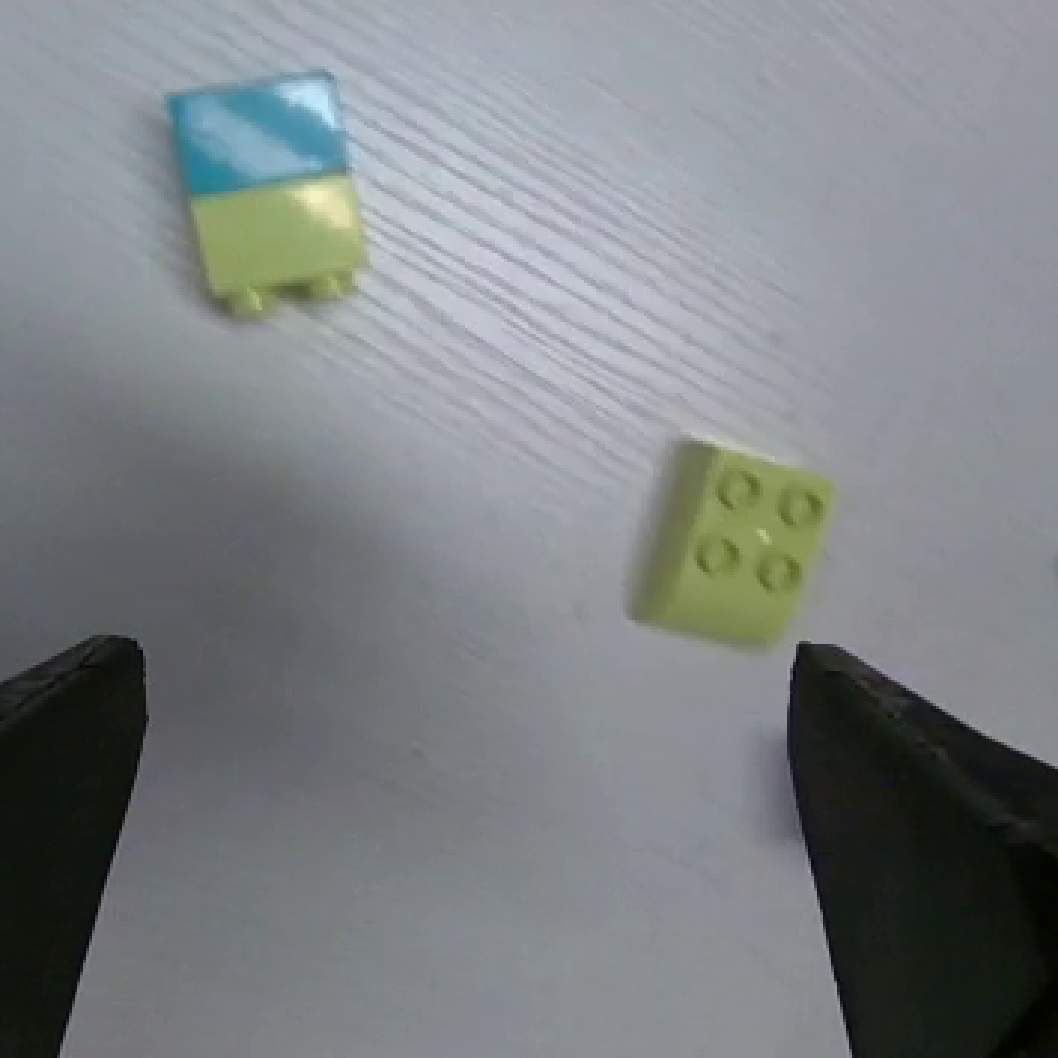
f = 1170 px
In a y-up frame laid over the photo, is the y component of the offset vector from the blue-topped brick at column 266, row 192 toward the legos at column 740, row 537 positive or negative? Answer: Negative.
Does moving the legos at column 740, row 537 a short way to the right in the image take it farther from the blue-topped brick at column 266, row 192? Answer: Yes.
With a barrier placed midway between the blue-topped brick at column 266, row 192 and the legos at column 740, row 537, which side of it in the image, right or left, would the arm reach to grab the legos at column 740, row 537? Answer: Right.
